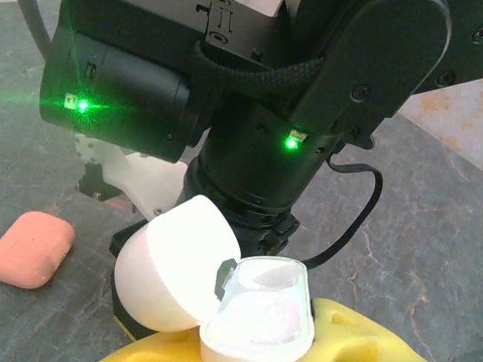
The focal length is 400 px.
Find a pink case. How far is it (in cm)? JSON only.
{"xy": [29, 248], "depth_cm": 28.2}
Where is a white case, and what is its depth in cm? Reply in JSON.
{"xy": [258, 330], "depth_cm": 7.2}
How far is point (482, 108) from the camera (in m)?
0.634
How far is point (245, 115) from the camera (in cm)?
16.8
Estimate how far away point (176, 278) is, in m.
0.068
